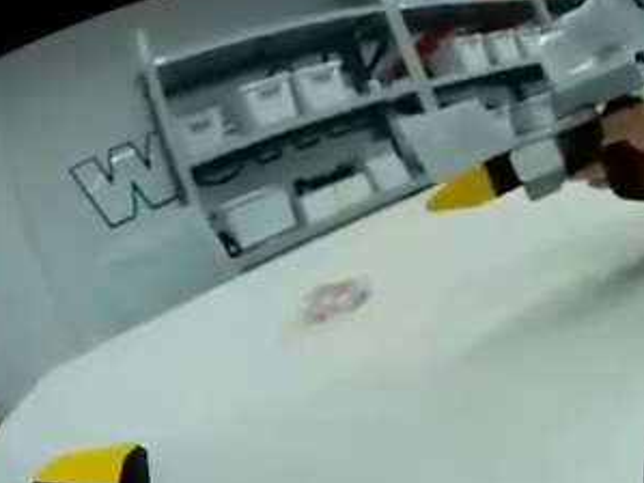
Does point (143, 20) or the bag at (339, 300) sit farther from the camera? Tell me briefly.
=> Of the pair point (143, 20) and the bag at (339, 300), the one farther out is point (143, 20).
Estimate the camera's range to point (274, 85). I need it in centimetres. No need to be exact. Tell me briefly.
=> In this image, the depth of point (274, 85) is roughly 233 centimetres.
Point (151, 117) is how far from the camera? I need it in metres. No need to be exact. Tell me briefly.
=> Point (151, 117) is at a depth of 2.76 metres.
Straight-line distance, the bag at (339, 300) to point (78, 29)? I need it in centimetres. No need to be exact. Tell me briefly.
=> As the crow flies, the bag at (339, 300) to point (78, 29) is 306 centimetres.
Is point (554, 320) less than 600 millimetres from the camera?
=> Yep.
